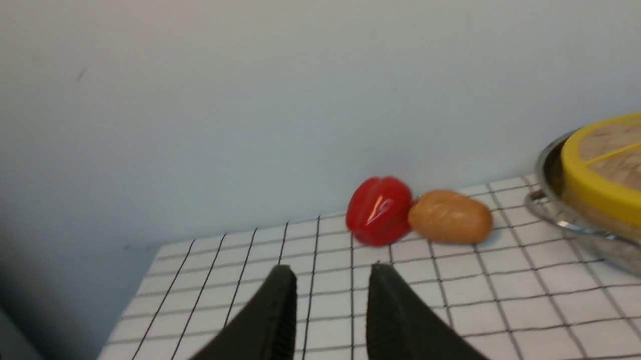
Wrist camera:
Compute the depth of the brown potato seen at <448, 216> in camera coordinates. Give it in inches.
approximately 19.5 in

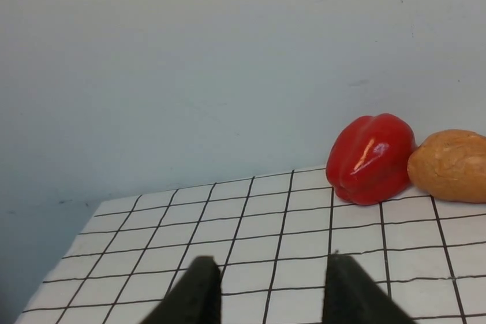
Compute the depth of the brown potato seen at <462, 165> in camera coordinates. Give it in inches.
approximately 17.3 in

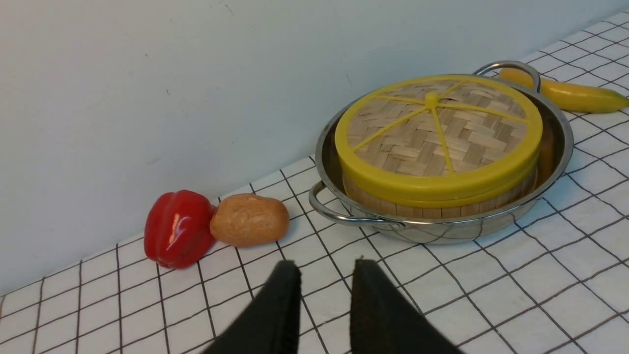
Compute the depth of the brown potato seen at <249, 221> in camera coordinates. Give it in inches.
approximately 19.4 in

